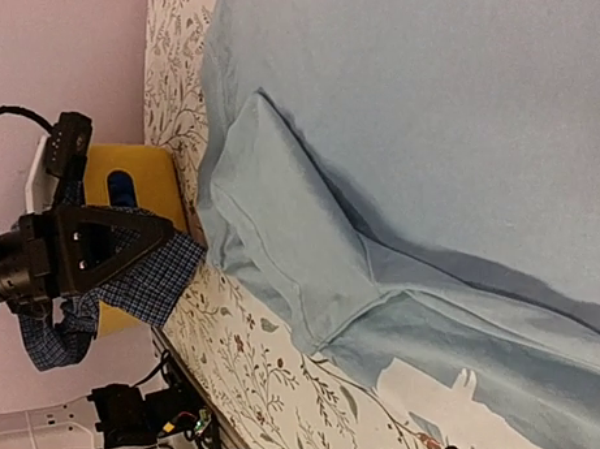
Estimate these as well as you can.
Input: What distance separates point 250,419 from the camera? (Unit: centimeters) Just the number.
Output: 43.4
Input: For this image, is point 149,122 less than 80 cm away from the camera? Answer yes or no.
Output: Yes
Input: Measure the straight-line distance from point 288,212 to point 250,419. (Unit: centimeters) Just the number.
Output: 25.9
